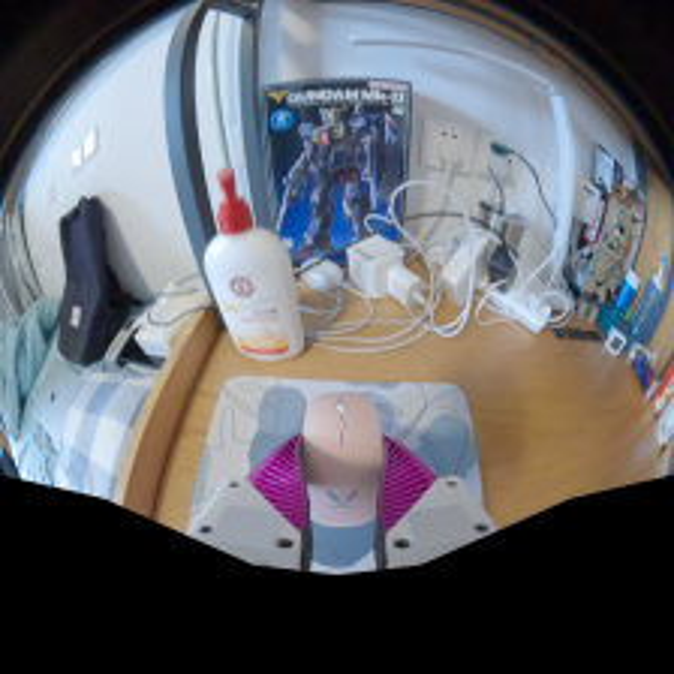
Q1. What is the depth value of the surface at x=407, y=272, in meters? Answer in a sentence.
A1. The surface at x=407, y=272 sits about 0.329 m away.

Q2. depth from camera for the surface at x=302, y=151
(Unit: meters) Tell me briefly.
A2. Approximately 0.285 m.

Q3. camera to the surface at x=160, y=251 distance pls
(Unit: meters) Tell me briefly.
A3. Roughly 0.523 m.

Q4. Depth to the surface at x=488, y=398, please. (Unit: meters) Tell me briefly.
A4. Close to 0.250 m.

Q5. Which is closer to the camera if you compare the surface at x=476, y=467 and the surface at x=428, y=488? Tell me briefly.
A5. Going with the surface at x=428, y=488.

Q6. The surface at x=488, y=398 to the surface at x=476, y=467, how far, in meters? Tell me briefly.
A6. Around 0.084 m, point to point.

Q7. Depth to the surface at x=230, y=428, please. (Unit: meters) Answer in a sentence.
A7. I'd say 0.240 m.

